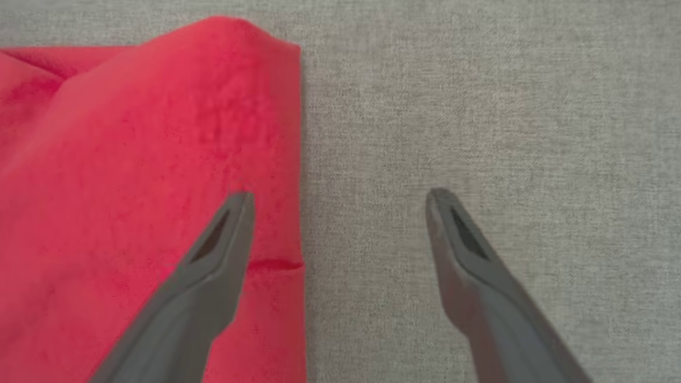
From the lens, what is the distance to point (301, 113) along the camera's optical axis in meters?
0.173

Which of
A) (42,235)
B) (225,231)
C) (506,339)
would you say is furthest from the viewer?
(42,235)

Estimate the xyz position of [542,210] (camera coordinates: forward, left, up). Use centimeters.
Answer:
(15.9, -7.5, -0.7)

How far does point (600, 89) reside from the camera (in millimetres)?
161

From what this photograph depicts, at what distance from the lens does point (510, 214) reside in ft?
0.525

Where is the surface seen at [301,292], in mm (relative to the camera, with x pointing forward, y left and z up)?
(160, 14, -38)

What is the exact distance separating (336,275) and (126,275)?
0.073m

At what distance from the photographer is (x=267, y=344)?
0.151 meters

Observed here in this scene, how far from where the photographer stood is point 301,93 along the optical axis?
0.573ft

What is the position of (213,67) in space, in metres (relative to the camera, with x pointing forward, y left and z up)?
(0.145, 0.043, 0.042)

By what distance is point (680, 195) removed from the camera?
0.153m

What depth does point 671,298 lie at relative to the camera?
0.151m

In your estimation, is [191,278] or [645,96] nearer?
[191,278]

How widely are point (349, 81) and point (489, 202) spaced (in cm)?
7.3

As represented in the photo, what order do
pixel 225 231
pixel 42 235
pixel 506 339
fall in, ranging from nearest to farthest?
1. pixel 506 339
2. pixel 225 231
3. pixel 42 235

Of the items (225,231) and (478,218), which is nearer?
(225,231)

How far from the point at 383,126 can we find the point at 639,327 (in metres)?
0.120

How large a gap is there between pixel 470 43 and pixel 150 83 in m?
0.120

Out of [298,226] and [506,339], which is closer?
[506,339]

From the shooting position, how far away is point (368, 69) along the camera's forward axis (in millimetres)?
172

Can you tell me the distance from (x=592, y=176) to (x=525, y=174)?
25mm

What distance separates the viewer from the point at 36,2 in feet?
0.646

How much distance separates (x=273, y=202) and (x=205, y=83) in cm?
4.6
